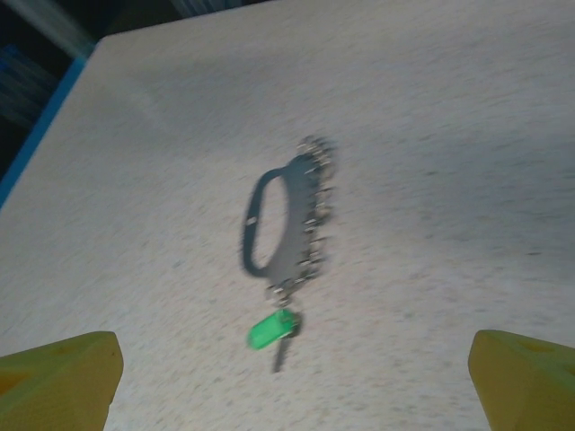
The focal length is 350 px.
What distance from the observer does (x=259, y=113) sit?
0.442 meters

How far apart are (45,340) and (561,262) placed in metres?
0.549

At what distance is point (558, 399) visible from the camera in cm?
6.4

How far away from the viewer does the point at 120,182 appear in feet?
1.659

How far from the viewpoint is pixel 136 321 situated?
0.388 m

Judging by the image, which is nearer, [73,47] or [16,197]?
[16,197]

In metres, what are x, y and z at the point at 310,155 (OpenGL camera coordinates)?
(0.023, 0.068, -0.381)

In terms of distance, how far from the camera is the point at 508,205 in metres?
0.278

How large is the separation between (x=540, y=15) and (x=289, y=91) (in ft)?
0.864

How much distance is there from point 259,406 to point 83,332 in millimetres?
252

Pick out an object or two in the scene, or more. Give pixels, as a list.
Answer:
- silvery beaded chain (314, 215)

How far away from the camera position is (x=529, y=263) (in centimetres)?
25.6

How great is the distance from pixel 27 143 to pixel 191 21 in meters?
0.427

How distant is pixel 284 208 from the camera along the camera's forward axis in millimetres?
367

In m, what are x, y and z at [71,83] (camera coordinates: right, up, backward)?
(-0.478, 0.300, -0.766)

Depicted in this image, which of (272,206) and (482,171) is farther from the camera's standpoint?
(272,206)

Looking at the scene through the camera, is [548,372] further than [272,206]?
No

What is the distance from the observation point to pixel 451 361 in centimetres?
25.2
